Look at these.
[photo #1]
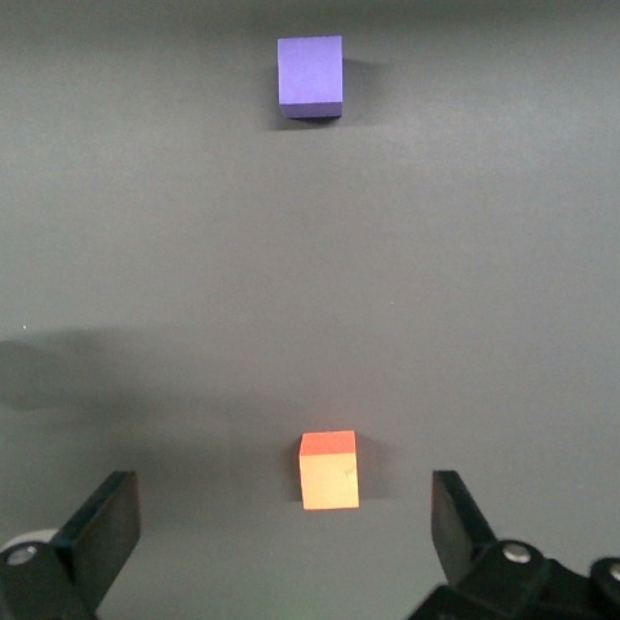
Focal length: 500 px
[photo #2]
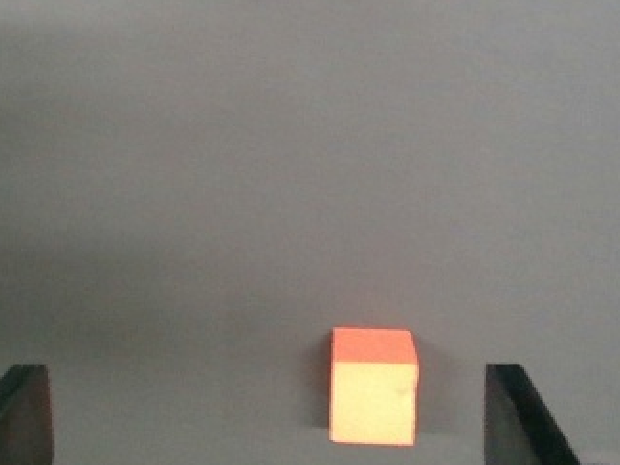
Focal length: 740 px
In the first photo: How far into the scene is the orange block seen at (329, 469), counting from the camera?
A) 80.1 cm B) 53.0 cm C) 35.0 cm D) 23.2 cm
B)
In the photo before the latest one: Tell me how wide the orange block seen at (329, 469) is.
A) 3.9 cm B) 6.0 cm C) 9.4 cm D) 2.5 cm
B)
